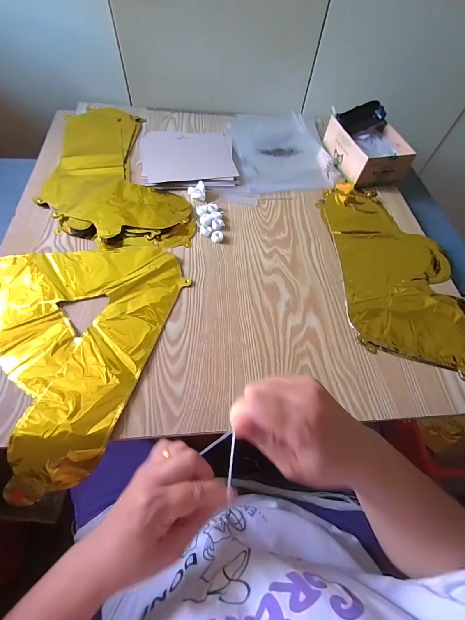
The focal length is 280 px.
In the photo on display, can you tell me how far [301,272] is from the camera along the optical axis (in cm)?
50.4

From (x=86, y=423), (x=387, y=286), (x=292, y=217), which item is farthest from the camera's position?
(x=292, y=217)

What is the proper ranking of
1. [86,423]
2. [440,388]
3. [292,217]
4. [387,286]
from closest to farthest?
[86,423]
[440,388]
[387,286]
[292,217]

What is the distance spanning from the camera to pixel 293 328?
0.442m

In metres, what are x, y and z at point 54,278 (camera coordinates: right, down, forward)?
(-0.288, -0.051, 0.451)

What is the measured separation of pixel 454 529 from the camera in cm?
25.3

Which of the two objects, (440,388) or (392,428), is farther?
(392,428)

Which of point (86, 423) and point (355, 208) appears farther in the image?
point (355, 208)

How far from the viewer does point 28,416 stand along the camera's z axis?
0.343m

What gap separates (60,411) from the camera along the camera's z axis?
347 millimetres

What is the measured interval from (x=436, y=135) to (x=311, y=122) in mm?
444

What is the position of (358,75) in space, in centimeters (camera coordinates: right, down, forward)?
(39.6, -73.6, 87.6)

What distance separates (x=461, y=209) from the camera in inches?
59.16

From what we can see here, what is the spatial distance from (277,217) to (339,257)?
15.0 cm

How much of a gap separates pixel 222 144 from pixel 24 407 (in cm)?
65.3

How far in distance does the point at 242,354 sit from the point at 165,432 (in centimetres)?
14.6

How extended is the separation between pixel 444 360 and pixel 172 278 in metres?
0.448

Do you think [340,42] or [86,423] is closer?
[86,423]

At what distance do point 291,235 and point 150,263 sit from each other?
27.6cm

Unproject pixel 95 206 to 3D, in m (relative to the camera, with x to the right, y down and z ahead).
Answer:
(-0.263, -0.198, 0.534)

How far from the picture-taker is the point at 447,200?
1.556m

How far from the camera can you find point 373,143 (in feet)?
2.137

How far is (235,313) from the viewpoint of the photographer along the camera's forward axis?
1.475ft
